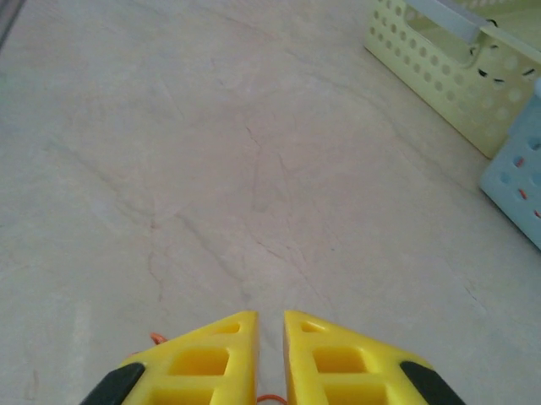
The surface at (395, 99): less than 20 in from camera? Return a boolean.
True

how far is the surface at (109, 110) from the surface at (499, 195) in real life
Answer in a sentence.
Measured point to point, the surface at (499, 195) and the surface at (109, 110) are 12.2 in apart.

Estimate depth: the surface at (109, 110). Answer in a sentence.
The surface at (109, 110) has a depth from the camera of 11.2 in.

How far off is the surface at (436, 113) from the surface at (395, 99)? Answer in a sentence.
Between the surface at (395, 99) and the surface at (436, 113), the distance is 1.5 in.

